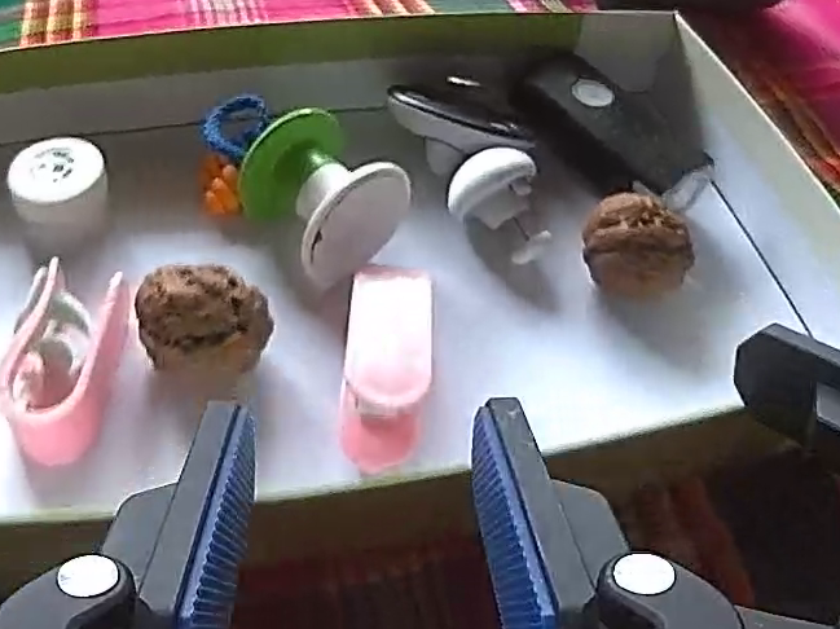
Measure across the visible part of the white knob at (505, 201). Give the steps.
Real size ≈ 2.1 cm
Opposite edges: (488, 225), (534, 163)
Size in pixels = sqrt((534 - 488)^2 + (225 - 163)^2) = 77 px
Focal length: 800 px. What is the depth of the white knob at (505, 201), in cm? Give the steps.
Depth = focal length * real size / size in pixels = 800 * 2.1 / 77 = 21.8 cm
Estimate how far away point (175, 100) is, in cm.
23.4
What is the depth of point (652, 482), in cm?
16.1
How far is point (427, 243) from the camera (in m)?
0.21
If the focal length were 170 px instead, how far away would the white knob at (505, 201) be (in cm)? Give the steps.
Depth = focal length * real size / size in pixels = 170 * 2.1 / 77 = 4.6 cm
